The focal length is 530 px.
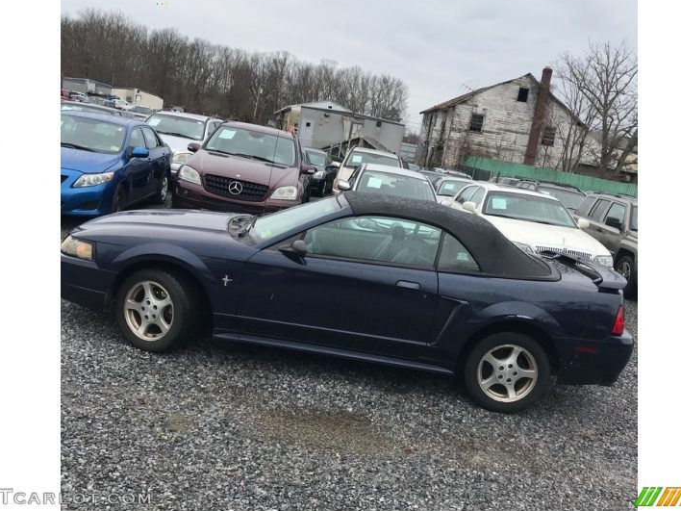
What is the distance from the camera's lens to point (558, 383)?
4.20 metres

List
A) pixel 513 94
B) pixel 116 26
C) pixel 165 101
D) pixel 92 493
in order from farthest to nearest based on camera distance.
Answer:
pixel 165 101
pixel 513 94
pixel 116 26
pixel 92 493

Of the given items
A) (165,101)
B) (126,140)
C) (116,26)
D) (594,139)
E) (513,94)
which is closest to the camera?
(126,140)

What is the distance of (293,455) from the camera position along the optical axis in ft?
10.5

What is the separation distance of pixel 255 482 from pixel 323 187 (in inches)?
511

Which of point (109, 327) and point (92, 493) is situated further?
point (109, 327)

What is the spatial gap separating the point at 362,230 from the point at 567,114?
132ft

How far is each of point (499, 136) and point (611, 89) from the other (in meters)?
16.1

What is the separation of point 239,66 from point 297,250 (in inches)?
2867

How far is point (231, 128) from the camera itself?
31.2 ft

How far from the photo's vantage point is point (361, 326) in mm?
3970

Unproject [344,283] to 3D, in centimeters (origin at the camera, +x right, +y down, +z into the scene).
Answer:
(3, 21, 393)

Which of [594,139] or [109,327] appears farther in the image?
[594,139]

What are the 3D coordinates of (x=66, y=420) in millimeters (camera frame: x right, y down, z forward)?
(-1607, 965, 3180)

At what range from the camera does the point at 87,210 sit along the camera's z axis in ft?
22.5

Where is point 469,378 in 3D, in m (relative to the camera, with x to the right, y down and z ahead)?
(0.98, 0.94, 4.06)

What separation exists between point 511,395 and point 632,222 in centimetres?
666

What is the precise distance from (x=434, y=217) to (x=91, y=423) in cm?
275

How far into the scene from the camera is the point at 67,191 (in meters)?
6.72

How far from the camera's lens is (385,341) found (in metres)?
3.99

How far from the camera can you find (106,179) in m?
7.09

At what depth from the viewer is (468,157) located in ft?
136

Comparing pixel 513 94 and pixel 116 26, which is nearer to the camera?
pixel 116 26
